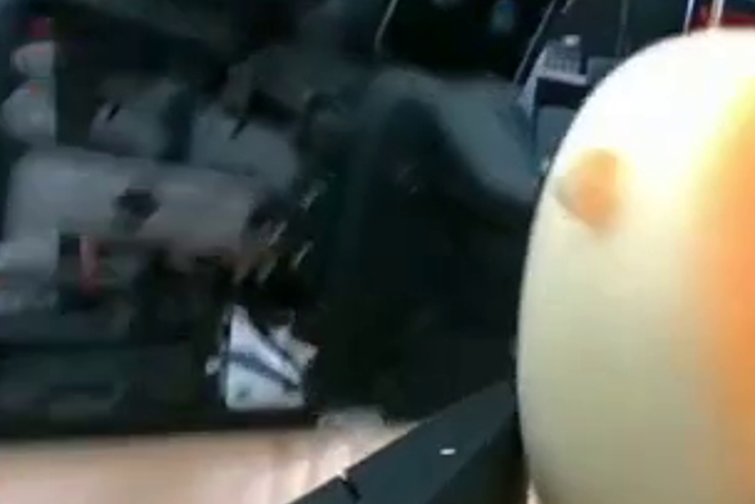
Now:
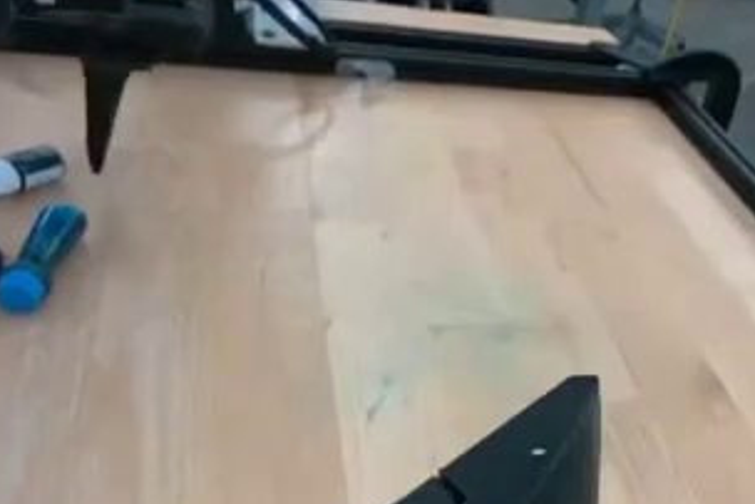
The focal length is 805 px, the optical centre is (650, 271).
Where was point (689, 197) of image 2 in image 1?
out of view
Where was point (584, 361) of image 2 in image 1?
out of view
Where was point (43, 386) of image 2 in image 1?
out of view
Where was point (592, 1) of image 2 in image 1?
hidden
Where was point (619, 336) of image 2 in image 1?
out of view
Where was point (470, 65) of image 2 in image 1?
hidden
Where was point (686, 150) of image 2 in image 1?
hidden
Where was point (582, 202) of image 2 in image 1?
out of view
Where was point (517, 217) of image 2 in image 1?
out of view
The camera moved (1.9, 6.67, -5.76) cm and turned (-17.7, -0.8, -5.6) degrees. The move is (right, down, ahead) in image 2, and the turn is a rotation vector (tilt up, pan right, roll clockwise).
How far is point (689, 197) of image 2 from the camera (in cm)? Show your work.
Match in image 1: out of view, so can't triangulate
Depth ≈ 59.3 cm
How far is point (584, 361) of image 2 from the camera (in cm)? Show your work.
Match in image 1: out of view, so can't triangulate
Depth ≈ 41.1 cm
